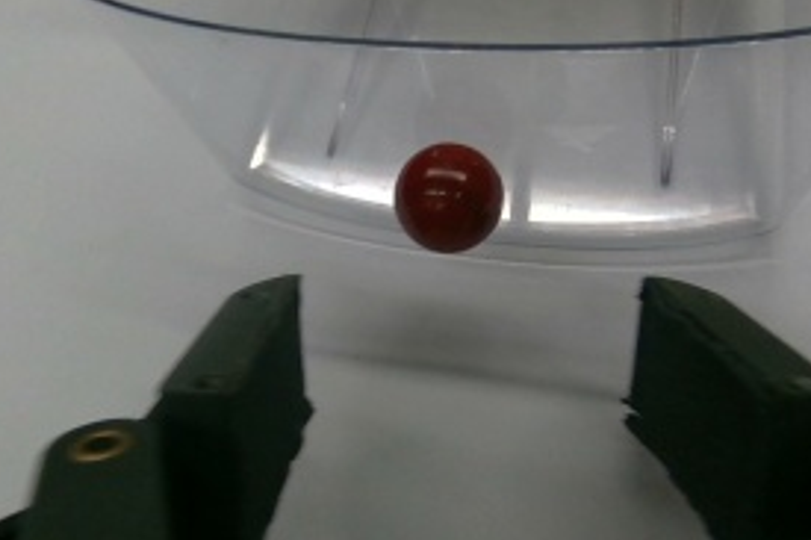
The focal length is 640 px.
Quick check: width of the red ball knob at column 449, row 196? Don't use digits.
seventeen millimetres
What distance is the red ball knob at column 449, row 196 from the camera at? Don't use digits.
ninety-four millimetres
